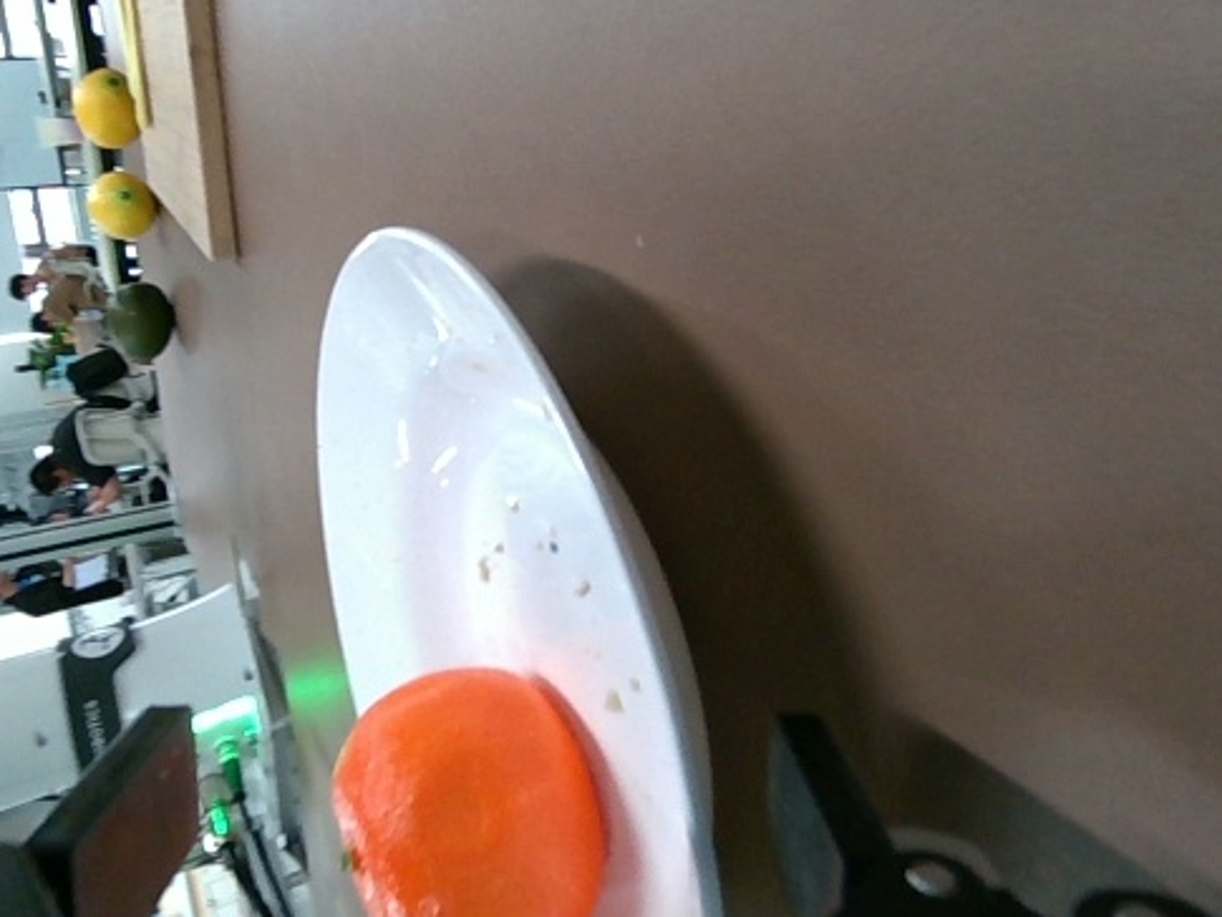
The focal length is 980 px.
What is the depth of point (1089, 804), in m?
0.120
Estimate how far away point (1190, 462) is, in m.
0.102
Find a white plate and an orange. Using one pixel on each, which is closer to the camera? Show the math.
White plate: at (485, 540), depth ≈ 26.8 cm
Orange: at (462, 789), depth ≈ 21.7 cm
Depths: 21.7 < 26.8
Answer: orange
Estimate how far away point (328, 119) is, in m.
0.374
